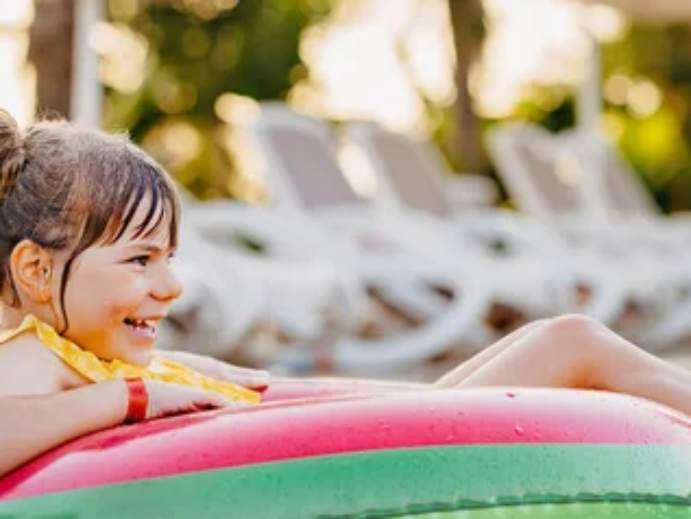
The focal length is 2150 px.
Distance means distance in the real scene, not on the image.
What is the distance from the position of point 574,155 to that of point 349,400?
29.6ft

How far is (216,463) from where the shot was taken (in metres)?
3.62

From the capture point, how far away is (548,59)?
2813cm

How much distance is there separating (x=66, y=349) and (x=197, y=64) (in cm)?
1715

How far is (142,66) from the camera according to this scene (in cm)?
2099

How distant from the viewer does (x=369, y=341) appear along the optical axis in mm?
10814

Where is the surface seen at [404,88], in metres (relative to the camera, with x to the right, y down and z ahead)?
(0.72, -2.10, 26.38)

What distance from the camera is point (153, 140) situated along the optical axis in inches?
851

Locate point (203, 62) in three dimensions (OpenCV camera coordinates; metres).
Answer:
(-1.36, -1.89, 20.65)

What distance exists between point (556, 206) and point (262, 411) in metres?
9.30

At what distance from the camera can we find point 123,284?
146 inches

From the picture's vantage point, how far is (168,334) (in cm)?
841

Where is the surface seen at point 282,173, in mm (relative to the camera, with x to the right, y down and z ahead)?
(-312, -425, 10619)

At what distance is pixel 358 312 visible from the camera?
364 inches

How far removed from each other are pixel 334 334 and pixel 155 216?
563 cm

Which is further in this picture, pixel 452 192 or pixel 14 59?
pixel 14 59

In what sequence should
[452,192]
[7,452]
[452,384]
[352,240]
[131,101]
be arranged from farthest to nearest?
[131,101] > [452,192] > [352,240] > [452,384] > [7,452]

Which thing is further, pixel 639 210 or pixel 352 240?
pixel 639 210

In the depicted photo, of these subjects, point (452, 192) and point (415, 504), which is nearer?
point (415, 504)

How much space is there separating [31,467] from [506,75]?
2227 centimetres

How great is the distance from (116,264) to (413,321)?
697cm

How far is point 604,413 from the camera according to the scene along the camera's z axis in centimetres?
384

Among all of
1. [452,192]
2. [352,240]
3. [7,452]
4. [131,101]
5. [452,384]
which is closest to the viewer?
[7,452]
